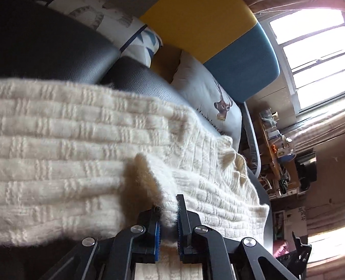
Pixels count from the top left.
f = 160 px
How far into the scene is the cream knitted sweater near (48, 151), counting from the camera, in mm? Close to 86 mm.
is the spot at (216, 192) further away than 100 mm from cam yes
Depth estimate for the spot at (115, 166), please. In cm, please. Roughly 12.4 cm.
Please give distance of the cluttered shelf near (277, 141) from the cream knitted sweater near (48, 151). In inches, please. Somewhere around 55.7 in.
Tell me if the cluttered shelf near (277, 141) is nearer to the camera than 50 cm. no
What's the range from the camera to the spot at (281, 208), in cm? 203.0 cm, roughly.
